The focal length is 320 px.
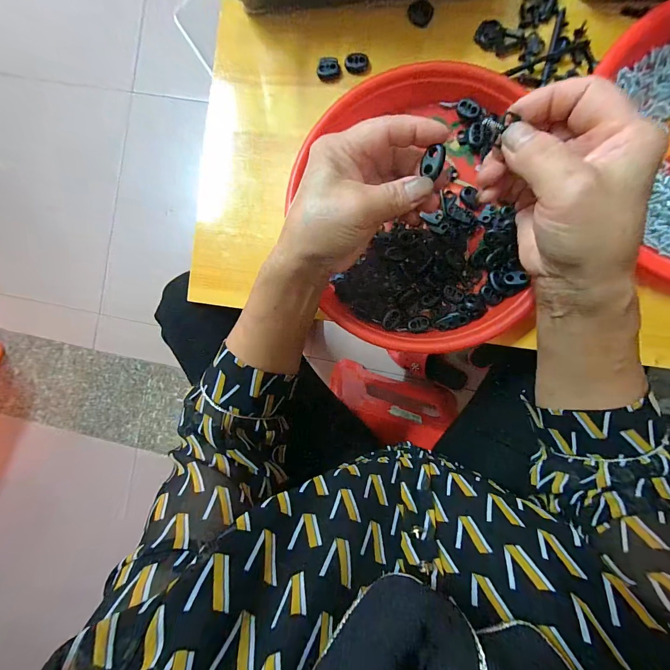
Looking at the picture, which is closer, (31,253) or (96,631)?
(96,631)

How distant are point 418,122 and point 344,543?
0.27m

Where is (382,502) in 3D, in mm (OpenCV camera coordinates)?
(37, 131, 247)

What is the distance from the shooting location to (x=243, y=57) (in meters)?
0.32

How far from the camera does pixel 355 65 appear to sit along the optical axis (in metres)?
0.29

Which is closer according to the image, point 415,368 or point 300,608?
point 300,608

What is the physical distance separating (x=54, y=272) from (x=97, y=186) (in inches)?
20.31

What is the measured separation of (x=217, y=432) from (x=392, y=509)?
0.505 feet

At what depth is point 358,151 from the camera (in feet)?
0.64

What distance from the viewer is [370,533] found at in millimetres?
221

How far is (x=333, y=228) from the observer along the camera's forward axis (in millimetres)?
197

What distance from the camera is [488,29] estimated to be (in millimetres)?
274

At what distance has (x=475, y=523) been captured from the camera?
0.734 ft

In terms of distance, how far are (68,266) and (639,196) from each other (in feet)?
6.18

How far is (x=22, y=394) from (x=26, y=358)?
111mm

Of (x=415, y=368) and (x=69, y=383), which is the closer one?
(x=415, y=368)

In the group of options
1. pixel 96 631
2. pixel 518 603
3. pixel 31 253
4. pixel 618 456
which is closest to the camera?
pixel 96 631

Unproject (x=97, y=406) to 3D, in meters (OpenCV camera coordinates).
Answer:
(-0.690, 0.209, 0.916)

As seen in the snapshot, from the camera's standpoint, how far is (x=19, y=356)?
0.93 meters

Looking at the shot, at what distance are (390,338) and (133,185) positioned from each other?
1.06m

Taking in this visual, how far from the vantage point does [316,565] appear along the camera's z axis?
0.19 metres

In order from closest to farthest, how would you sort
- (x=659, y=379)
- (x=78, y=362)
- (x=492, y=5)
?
(x=492, y=5), (x=659, y=379), (x=78, y=362)

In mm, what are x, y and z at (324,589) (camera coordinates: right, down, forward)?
(-6, 141, 175)
